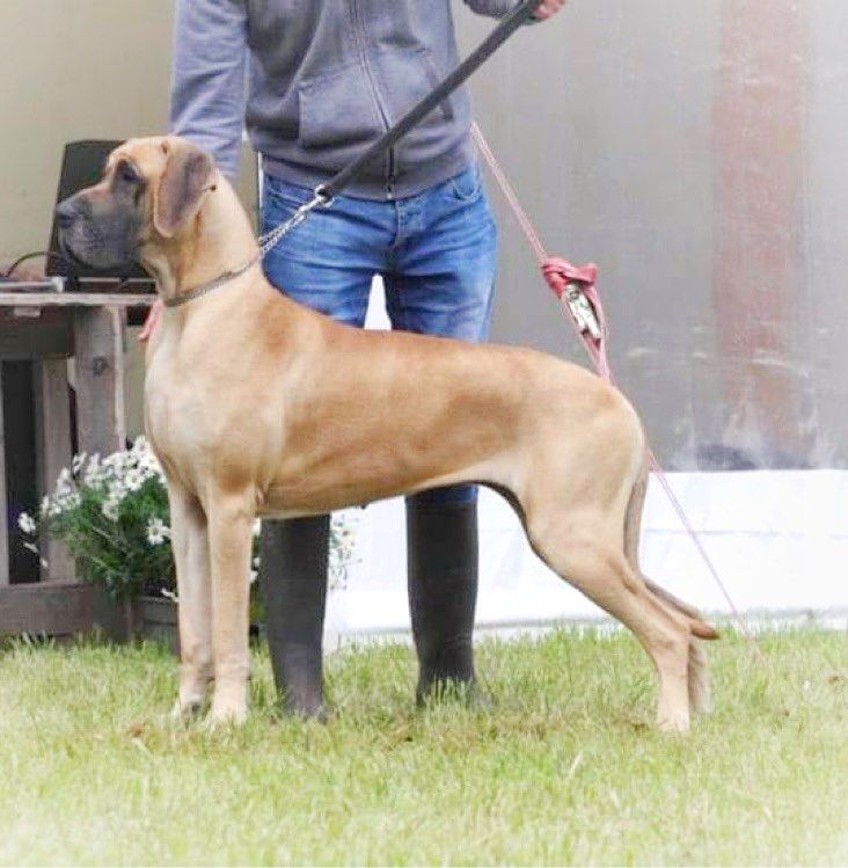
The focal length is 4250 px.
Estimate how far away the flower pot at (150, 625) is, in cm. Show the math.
Edges: (173, 601), (174, 655)
True size ≈ 17.1 cm
Apparent size = √((174 - 173)² + (655 - 601)²) = 54 px
Distance = focal length × true size / apparent size = 4250 × 17.1 / 54 = 1345.8 cm
